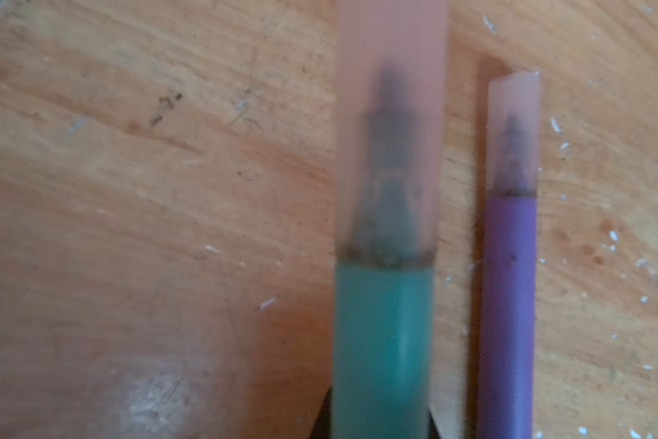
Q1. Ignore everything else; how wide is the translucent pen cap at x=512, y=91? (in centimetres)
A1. 1.5 centimetres or so.

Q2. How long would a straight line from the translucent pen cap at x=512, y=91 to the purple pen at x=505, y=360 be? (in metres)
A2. My estimate is 0.076 metres.

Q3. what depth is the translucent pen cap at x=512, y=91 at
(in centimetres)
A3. It's roughly 10.6 centimetres from the lens.

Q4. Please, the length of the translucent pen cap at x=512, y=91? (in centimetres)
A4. I'd put the translucent pen cap at x=512, y=91 at 3.7 centimetres.

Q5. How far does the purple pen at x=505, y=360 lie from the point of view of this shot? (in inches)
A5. The depth is 3.8 inches.

